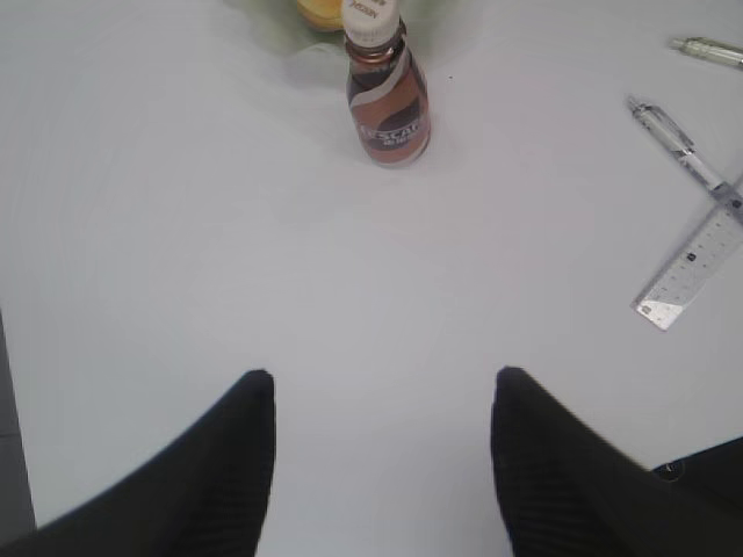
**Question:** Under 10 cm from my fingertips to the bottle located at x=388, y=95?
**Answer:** Nope.

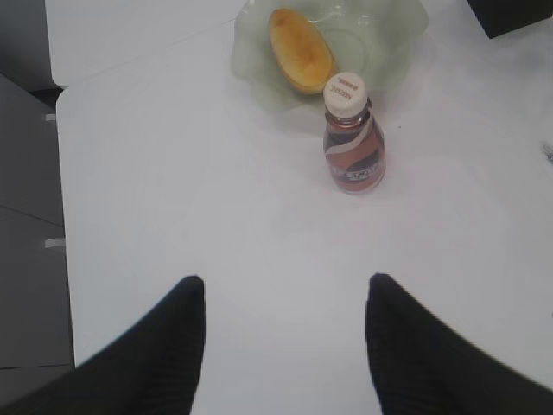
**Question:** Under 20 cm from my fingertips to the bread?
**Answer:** Nope.

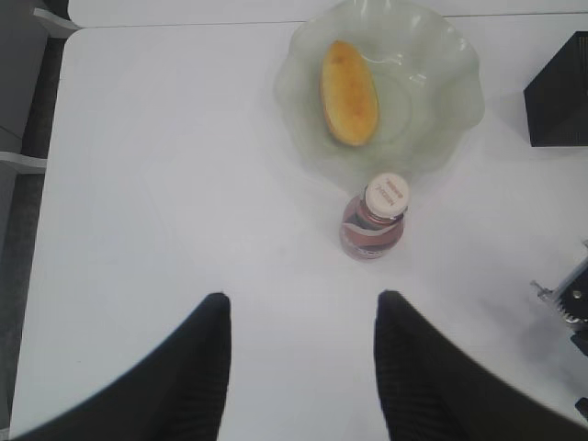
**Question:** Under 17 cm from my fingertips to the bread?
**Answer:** Nope.

